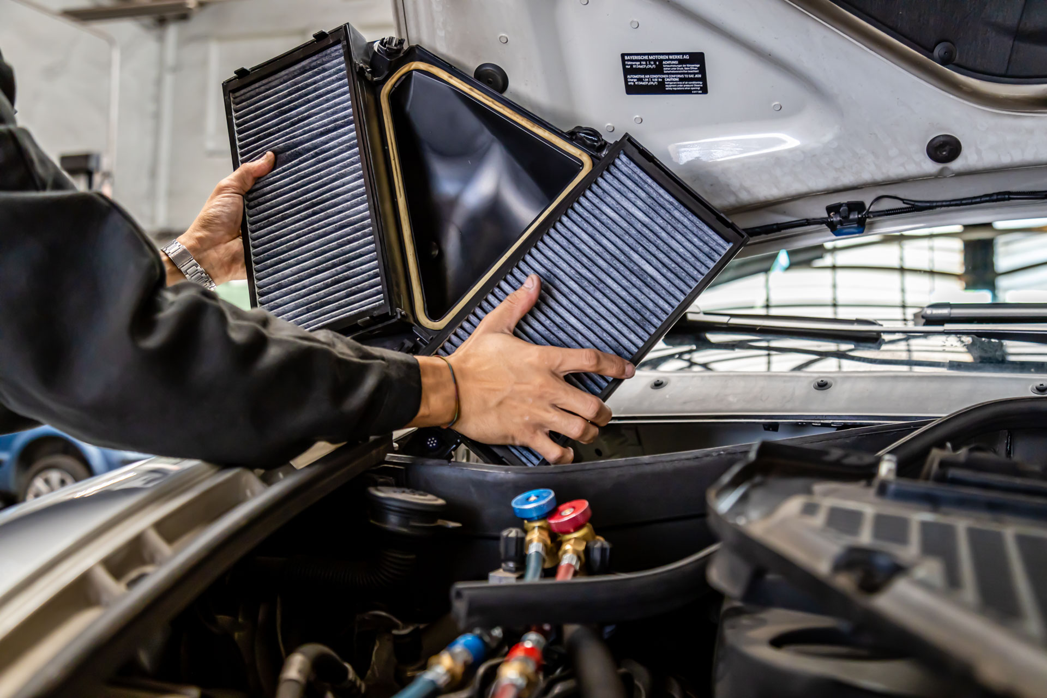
The breadth of the black filter frame at pixel [557, 211] is about 5.8 inches.
The object referred to as the air filter housing at pixel [458, 209] is roughly 18.3 inches long.
The distance from the air filter housing at pixel [458, 209] to the beaded bracelet at pixel [456, 392] is 9.0 inches.
